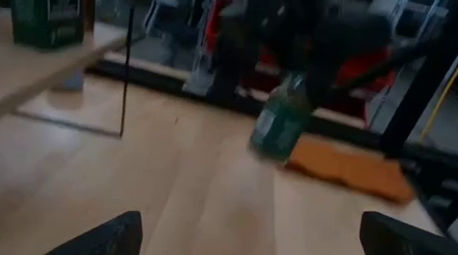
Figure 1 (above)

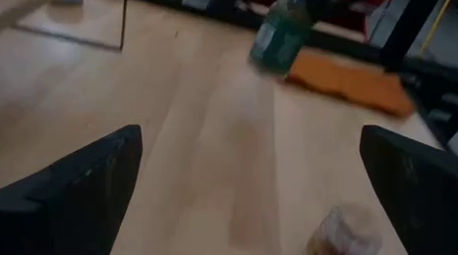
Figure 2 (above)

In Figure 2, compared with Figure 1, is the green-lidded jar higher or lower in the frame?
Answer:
Higher
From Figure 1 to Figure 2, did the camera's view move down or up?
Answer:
Down
